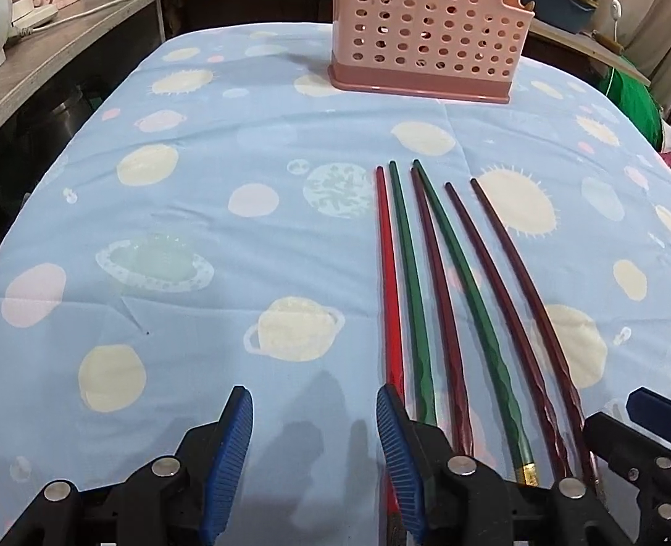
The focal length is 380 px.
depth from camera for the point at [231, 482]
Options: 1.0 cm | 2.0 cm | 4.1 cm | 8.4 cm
8.4 cm
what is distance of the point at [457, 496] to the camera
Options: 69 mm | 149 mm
69 mm
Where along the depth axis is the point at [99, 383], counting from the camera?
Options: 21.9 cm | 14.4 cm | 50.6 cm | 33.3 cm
14.4 cm
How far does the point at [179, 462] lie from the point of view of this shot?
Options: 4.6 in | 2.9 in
2.9 in
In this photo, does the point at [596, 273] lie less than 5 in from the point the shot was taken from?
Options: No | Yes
No
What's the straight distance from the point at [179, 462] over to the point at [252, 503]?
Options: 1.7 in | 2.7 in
2.7 in
